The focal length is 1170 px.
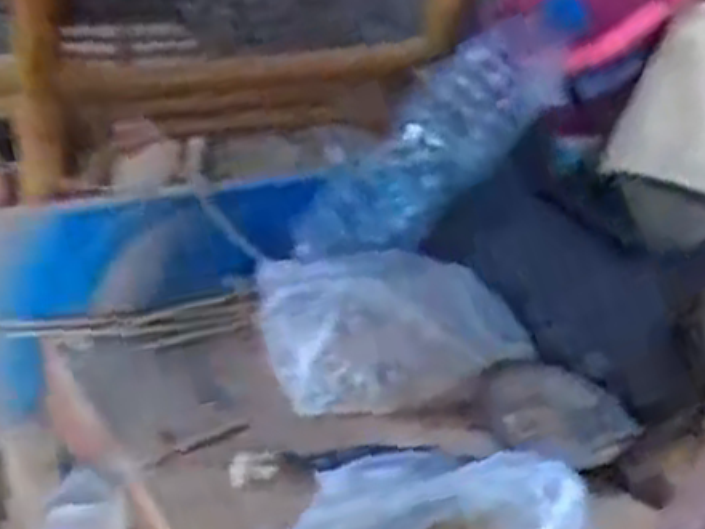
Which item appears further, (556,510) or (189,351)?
(189,351)

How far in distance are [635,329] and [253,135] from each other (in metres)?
0.431

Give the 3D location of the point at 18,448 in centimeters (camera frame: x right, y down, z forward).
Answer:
(-22.8, 12.6, 79.9)

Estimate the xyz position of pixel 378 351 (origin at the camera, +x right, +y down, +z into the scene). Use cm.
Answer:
(1.7, 5.6, 74.0)

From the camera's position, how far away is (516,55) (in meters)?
0.830

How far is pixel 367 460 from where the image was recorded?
25.73 inches

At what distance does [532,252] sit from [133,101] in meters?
0.337

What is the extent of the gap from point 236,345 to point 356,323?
0.089m

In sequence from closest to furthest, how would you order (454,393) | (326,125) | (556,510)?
(556,510) → (454,393) → (326,125)

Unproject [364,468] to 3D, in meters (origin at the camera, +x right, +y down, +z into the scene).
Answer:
(0.007, 0.114, 0.648)

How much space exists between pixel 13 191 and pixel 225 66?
0.644 feet

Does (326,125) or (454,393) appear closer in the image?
(454,393)

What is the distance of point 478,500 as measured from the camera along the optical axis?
1.982 ft

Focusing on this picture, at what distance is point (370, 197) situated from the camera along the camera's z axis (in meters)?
0.821

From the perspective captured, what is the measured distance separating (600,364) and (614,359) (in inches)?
0.56

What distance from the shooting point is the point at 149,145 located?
3.157 feet

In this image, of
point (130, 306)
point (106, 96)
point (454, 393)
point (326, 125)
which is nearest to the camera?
point (454, 393)

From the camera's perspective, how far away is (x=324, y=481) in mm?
646

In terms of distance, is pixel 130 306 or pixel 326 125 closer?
pixel 130 306

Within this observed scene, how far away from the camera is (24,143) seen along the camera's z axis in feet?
2.957

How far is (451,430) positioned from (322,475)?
106 millimetres

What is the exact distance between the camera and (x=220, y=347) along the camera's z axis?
781 mm

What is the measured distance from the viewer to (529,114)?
2.802 feet
